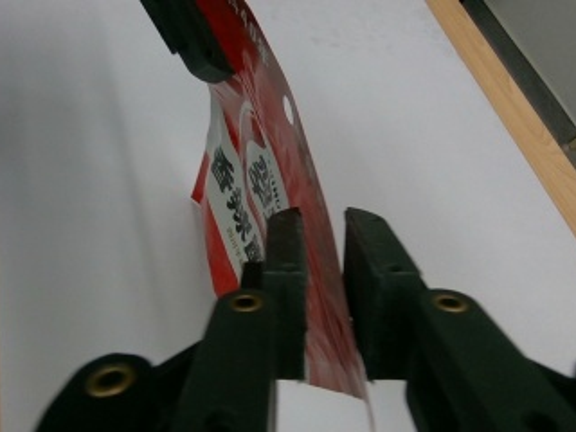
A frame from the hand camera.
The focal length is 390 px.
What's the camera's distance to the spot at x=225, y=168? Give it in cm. 20.4 centimetres
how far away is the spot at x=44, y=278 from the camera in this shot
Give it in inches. 10.7 inches
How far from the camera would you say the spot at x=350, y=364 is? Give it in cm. 9.3 centimetres
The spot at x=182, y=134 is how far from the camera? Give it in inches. 13.7 inches
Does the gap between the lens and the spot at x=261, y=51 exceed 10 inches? no
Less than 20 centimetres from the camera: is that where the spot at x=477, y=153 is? no
